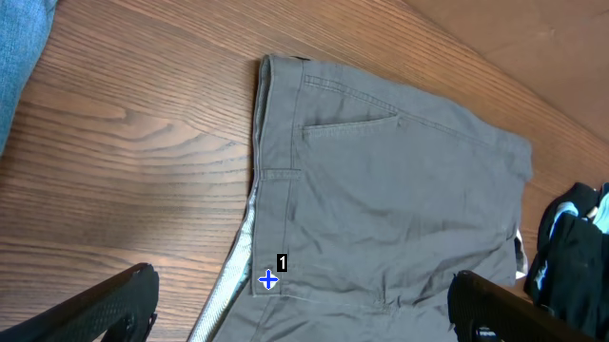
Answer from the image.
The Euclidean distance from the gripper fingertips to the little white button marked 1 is 25 centimeters.
